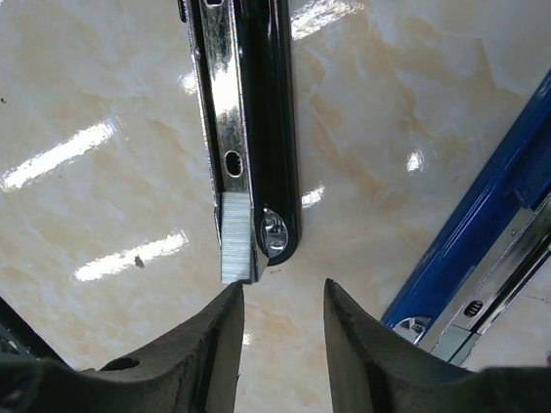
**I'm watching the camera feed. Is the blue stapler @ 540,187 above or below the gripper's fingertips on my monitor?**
above

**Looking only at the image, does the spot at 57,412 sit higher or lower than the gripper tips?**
lower

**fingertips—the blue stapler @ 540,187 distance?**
approximately 9.5 centimeters

